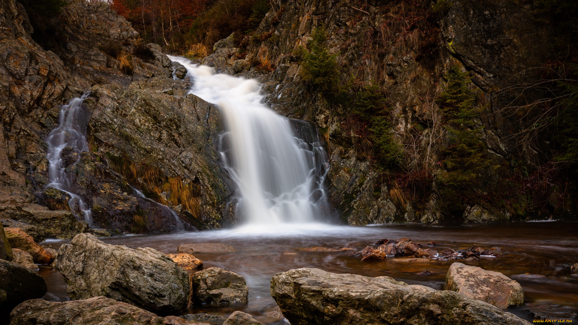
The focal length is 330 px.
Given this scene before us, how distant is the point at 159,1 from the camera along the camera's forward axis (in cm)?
2788

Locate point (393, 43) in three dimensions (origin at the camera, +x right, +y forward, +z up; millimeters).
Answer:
(4305, 13609, 4888)

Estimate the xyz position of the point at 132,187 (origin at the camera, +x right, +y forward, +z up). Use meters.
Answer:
(-4.40, 9.28, -0.69)

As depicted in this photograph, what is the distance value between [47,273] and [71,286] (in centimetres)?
156

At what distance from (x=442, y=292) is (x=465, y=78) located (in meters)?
10.6

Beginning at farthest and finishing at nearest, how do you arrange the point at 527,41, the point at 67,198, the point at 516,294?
the point at 527,41 > the point at 67,198 > the point at 516,294

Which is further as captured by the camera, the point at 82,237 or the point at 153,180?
the point at 153,180

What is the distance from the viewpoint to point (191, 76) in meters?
17.7

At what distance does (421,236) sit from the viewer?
8242mm

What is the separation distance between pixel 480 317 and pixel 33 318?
3.56 m

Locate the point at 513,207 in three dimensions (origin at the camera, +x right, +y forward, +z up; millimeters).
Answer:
(7407, 10914, -1475)

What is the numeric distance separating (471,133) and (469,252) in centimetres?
567

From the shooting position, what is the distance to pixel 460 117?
11.0m

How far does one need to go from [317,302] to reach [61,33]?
1708 cm

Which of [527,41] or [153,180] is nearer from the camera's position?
[153,180]

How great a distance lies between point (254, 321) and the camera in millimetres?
2857

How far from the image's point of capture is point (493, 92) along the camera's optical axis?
11.8 m

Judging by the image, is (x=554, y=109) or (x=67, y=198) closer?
(x=67, y=198)

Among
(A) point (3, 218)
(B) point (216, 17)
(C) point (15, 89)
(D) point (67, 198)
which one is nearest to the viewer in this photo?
(A) point (3, 218)

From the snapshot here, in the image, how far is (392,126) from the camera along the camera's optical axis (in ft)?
41.1

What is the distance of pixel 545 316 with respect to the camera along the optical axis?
327cm

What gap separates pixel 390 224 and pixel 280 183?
391 centimetres

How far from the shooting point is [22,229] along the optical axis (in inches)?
251
